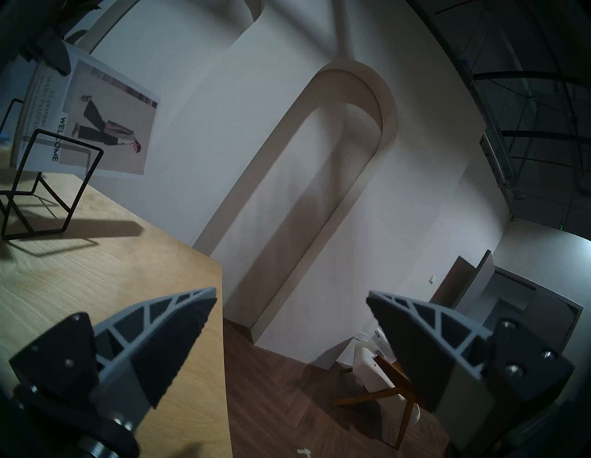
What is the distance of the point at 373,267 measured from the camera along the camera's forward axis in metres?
1.876

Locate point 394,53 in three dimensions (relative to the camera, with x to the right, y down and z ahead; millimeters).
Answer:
(765, -1308, 1463)

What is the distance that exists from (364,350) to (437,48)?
266.9cm

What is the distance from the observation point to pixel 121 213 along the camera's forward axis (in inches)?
18.55

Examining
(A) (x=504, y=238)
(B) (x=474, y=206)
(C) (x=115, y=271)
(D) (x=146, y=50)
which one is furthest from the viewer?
(A) (x=504, y=238)

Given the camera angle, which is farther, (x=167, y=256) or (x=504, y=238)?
(x=504, y=238)

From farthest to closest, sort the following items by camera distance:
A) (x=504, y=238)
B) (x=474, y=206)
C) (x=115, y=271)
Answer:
(x=504, y=238) → (x=474, y=206) → (x=115, y=271)

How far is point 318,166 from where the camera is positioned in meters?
1.706

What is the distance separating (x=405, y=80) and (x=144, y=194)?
1983 mm

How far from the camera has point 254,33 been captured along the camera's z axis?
3.817 feet

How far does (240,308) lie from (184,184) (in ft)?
3.503

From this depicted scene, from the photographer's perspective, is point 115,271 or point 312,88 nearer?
point 115,271

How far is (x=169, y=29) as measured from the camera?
114.9 cm

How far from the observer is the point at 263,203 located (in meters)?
1.644

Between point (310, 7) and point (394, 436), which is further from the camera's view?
point (394, 436)

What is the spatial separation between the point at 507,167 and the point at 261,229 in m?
3.129

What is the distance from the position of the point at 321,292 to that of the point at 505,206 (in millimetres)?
3127

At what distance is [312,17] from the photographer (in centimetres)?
123.0

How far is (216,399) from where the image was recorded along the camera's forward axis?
23.1cm

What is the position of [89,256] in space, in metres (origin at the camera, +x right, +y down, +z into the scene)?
(-0.297, 0.041, 0.286)

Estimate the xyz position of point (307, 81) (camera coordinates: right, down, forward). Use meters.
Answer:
(0.094, -0.922, 1.335)

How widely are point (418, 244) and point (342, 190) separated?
888 mm

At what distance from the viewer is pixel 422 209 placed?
6.249 feet
